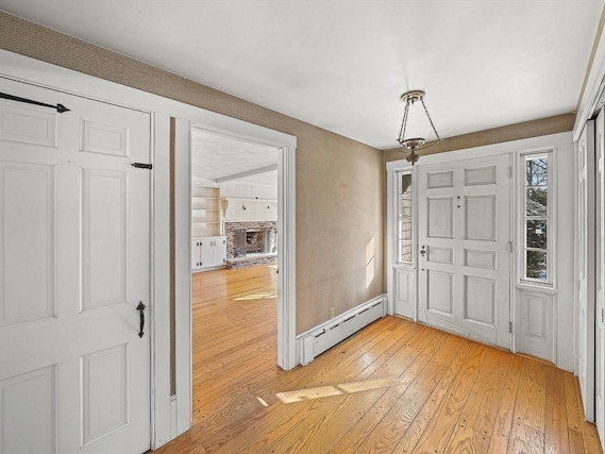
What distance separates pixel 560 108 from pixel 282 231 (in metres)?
2.67

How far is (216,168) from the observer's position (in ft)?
19.8

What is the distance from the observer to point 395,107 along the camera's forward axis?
2.47 m

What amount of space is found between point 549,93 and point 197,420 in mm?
3565

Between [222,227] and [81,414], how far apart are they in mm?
6797

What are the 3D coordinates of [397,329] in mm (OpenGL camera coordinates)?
(1185, -1276, -3581)

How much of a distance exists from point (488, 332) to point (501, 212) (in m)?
1.32

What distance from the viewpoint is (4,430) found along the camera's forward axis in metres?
1.41

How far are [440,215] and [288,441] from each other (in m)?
2.84

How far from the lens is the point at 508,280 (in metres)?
2.96

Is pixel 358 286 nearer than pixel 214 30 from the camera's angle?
No

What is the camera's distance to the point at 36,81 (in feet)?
4.68

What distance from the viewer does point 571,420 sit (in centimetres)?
196

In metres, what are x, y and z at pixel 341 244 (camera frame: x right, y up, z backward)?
(0.46, -0.20, -3.36)

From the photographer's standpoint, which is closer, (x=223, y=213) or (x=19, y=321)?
(x=19, y=321)

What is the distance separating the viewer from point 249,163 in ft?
17.8

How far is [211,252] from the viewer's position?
7.88 metres

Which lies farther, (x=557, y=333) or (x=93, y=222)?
(x=557, y=333)

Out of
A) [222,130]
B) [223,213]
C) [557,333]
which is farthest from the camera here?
[223,213]

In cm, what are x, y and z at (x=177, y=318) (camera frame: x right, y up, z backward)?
(-83, -61, -194)

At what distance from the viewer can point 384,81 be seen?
1996 millimetres

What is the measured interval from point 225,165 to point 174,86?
3.78m

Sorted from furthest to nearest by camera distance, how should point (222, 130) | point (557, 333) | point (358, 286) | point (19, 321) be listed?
point (358, 286) > point (557, 333) > point (222, 130) > point (19, 321)
